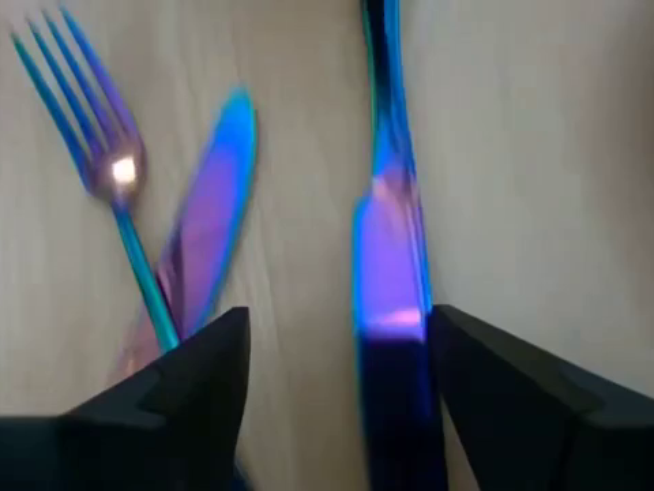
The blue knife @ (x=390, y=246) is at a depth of 0.126 m.
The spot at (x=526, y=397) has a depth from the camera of 0.069 m.
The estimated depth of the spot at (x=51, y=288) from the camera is 0.134 m.
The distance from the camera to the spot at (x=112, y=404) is 0.058 m.
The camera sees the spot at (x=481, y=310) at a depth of 0.122 m.
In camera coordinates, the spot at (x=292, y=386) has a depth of 0.120 m.
